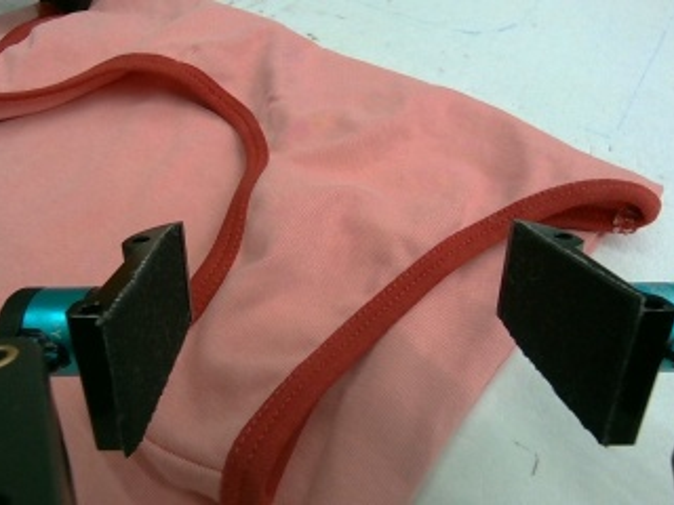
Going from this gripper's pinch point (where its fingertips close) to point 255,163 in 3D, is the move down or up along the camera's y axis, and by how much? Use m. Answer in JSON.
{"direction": "up", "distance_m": 0.039}

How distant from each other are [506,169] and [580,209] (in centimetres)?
2.7

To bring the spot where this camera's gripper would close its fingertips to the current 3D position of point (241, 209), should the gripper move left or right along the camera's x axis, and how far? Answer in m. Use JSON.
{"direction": "left", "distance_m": 0.032}

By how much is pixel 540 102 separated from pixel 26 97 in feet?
0.760

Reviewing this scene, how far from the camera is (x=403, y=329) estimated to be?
132 mm

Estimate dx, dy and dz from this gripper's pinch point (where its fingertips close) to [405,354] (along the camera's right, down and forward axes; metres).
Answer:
(0.019, 0.022, 0.016)

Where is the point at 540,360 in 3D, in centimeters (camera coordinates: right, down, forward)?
(3.8, 2.0, 8.9)

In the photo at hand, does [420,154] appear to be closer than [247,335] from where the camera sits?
No

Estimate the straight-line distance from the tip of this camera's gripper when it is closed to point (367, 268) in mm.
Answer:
26

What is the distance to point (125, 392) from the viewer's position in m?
0.066

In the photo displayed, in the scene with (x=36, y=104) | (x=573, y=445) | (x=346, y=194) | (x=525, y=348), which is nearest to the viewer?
(x=525, y=348)

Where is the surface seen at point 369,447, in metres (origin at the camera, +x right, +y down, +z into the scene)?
(0.008, 0.048, 0.113)

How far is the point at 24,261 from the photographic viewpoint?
0.473 ft

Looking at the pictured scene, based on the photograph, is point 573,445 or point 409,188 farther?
point 409,188

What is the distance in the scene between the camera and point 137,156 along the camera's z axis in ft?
0.590

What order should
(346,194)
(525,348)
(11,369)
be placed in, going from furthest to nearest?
(346,194) > (525,348) > (11,369)

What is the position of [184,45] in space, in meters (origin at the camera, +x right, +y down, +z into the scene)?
(-0.072, -0.097, 0.209)

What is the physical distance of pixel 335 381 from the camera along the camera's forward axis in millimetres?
119

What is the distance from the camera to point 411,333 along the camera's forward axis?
13.2 centimetres

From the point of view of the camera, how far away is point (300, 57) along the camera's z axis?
20.6cm

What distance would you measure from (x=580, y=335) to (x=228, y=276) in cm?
9.6

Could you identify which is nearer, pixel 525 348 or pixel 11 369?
pixel 11 369

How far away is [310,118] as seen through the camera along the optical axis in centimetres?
17.6

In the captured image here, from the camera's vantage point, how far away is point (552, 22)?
0.913ft

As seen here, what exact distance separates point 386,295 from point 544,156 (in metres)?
0.083

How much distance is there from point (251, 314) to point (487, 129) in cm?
11.4

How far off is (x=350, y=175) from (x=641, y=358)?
0.104m
